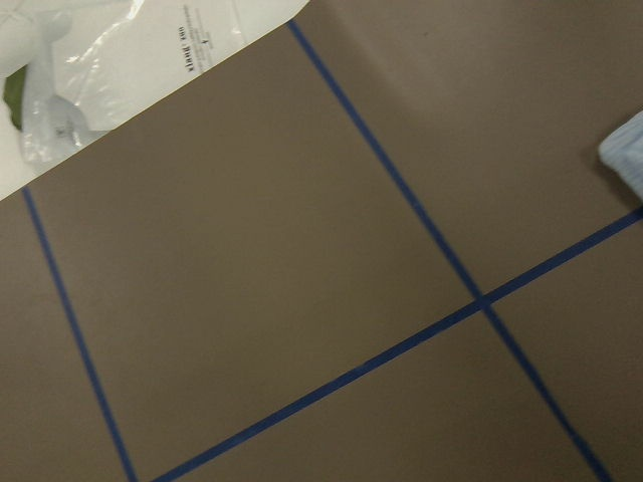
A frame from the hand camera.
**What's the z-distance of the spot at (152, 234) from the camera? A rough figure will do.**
54 centimeters.

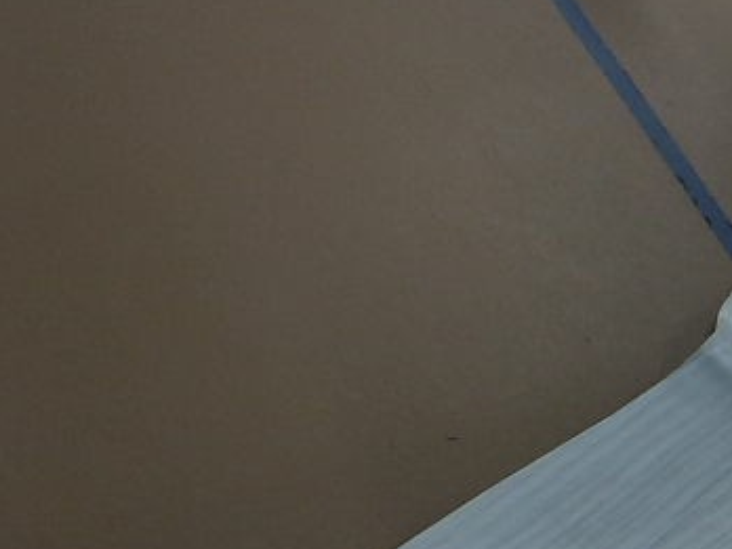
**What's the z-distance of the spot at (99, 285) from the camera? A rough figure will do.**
36 centimeters.

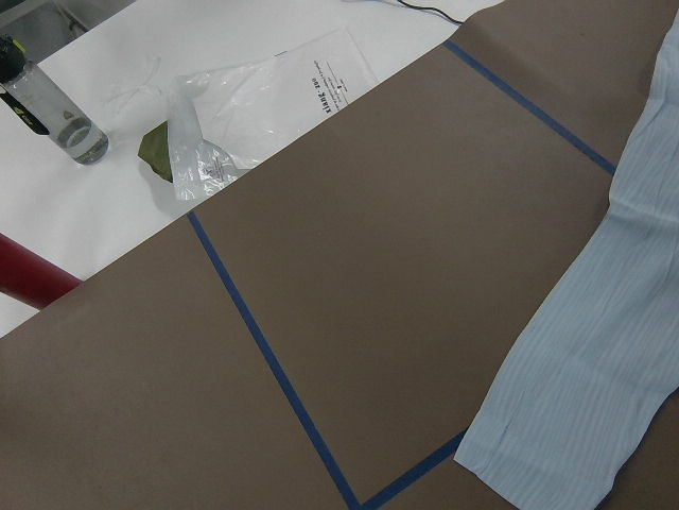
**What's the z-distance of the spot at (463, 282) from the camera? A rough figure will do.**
49 centimeters.

